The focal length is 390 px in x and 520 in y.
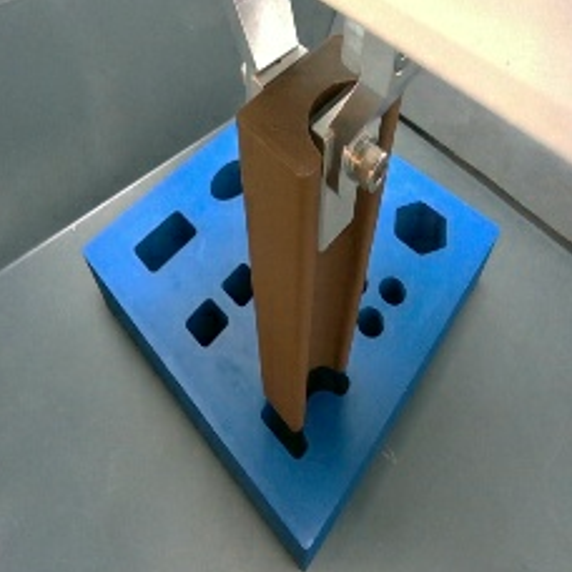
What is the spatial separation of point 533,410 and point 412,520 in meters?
0.113

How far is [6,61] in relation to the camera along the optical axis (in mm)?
308

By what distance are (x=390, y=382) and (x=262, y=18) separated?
17.6 centimetres

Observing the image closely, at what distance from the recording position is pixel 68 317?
12.83 inches

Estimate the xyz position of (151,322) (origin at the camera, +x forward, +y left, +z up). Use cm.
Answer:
(26.3, 9.0, -1.8)

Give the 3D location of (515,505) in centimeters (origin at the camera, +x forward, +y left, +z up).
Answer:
(25.4, -14.9, -10.7)

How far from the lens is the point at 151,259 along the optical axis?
1.025 feet

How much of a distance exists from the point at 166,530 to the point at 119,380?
0.095m

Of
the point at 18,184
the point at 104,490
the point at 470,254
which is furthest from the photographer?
the point at 18,184

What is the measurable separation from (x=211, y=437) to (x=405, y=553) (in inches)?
5.18

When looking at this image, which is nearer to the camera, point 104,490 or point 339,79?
point 339,79

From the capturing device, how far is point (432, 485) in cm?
26.0

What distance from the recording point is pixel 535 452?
0.269 m

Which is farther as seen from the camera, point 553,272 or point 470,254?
point 553,272

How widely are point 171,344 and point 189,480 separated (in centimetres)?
7.1

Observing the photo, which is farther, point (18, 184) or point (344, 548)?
point (18, 184)

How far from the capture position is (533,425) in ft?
0.912

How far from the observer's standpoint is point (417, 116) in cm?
42.7

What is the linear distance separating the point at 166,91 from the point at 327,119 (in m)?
0.327

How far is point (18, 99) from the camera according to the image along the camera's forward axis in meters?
0.320

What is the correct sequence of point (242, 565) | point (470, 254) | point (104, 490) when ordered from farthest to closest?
point (470, 254) > point (104, 490) > point (242, 565)

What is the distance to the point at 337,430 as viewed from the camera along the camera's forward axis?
22.7 centimetres

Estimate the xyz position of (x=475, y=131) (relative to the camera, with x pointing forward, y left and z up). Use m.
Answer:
(0.392, -0.192, 0.118)
